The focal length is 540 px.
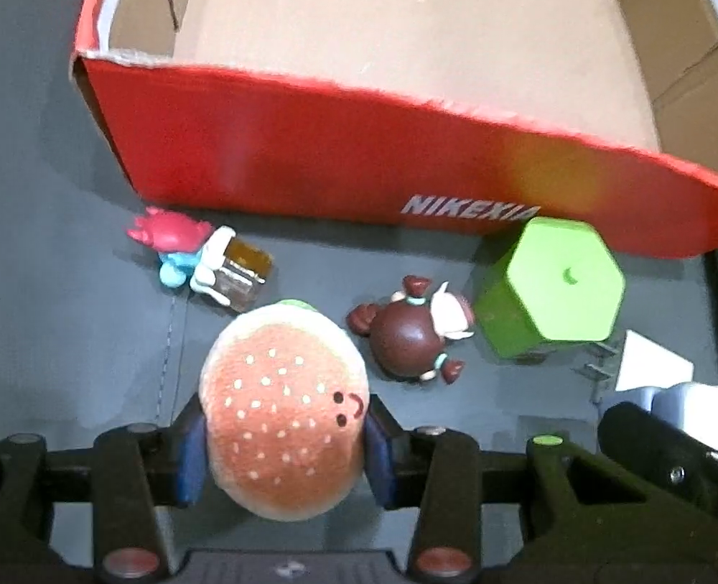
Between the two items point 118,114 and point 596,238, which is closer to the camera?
point 118,114

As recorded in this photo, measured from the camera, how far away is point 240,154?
0.617ft

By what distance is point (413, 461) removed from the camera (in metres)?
0.110

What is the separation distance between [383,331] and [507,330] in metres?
0.056

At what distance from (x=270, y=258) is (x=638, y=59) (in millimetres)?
295

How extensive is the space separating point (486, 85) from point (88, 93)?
22.1 cm

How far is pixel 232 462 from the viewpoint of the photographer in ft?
0.441

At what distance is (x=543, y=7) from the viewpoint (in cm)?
32.3

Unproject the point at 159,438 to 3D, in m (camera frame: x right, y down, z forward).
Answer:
(-0.042, 0.031, 0.108)

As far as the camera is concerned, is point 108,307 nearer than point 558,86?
Yes

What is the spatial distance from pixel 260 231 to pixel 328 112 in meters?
0.096

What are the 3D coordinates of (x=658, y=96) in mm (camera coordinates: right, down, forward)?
(203, -126, 310)

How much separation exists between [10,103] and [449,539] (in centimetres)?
21.1

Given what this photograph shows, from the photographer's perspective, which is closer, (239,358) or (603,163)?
(239,358)

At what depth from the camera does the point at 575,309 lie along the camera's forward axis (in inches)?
8.46

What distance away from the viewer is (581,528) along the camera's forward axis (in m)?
0.069

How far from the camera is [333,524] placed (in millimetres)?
214

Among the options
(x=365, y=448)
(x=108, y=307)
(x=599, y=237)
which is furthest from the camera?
(x=599, y=237)

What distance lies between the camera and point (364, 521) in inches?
8.55

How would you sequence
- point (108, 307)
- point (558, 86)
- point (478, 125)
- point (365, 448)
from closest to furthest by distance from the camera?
point (365, 448) → point (478, 125) → point (108, 307) → point (558, 86)

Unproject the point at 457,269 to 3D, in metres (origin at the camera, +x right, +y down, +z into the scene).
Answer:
(0.048, -0.011, 0.262)

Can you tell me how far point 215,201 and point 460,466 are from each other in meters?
0.174

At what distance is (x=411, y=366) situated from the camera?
0.732ft
